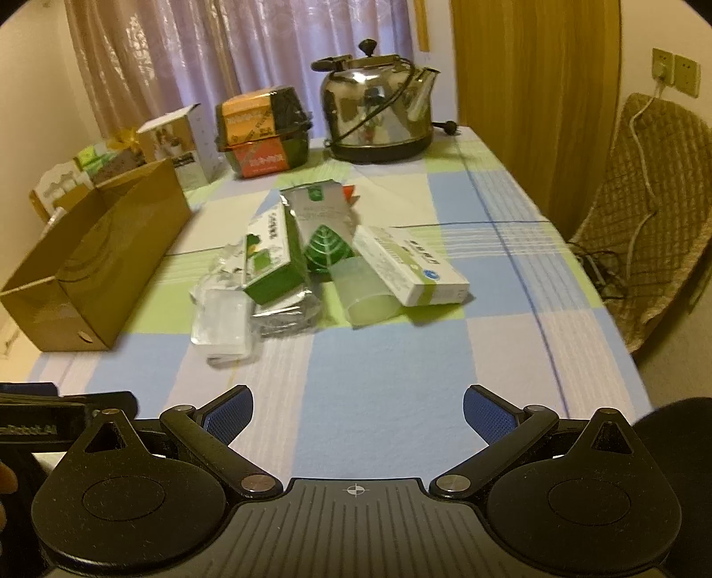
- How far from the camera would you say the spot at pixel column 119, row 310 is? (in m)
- 0.367 metres.
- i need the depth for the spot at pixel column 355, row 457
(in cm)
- 22.9 centimetres.
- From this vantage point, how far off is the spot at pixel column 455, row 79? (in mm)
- 630 millimetres.
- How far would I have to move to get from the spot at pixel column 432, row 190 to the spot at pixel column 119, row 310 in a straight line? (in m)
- 0.494 metres.
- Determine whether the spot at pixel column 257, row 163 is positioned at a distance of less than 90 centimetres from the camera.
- Yes.
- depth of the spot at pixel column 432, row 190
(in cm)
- 49.4 centimetres.
